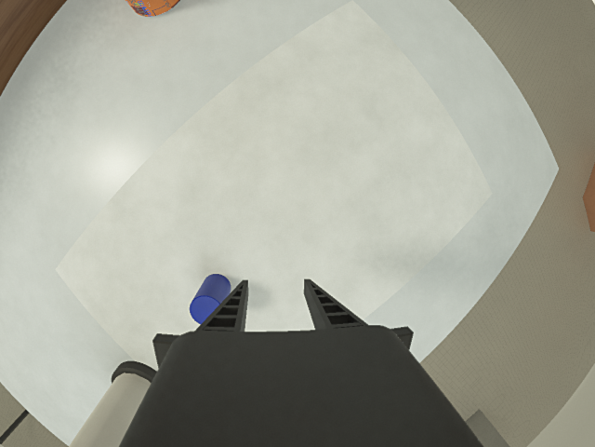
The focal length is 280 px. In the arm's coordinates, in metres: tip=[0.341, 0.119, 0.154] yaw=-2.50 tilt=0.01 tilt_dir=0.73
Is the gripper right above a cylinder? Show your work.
Cylinder: pixel (209, 296)
Where the gripper would land: (271, 236)
Offset right in the image: about -0.059 m
Offset up in the image: about -0.045 m
Image right, in the arm's axes = (cos(yaw), sin(yaw)) = (cos(-2.50), sin(-2.50)) = (-0.801, -0.598)
Image up, in the arm's axes = (-sin(yaw), cos(yaw)) = (0.598, -0.801)
Move = offset right * image right + offset up * image up = -0.059 * (-0.801, -0.598) + (-0.045) * (0.598, -0.801) = (0.020, 0.071) m
Target = tip + move = (0.341, 0.119) + (0.020, 0.071) = (0.361, 0.190) m
Length of the move = sqrt(0.020^2 + 0.071^2) = 0.074 m
Lined up (within 0.02 m)? 0.074 >= 0.02, so no
